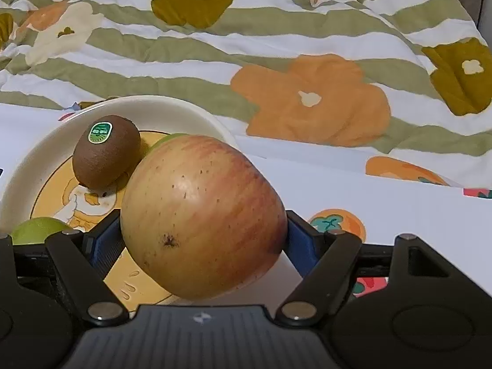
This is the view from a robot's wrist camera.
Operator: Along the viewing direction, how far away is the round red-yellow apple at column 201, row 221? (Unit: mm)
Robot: roughly 98 mm
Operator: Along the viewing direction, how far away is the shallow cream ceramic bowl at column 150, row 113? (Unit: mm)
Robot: roughly 282 mm
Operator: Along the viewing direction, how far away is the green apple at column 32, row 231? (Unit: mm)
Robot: roughly 181 mm
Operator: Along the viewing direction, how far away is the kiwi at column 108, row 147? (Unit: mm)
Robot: roughly 241 mm
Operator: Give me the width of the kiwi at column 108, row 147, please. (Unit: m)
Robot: roughly 0.062 m
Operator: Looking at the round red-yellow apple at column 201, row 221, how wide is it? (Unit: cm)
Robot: roughly 5.3 cm
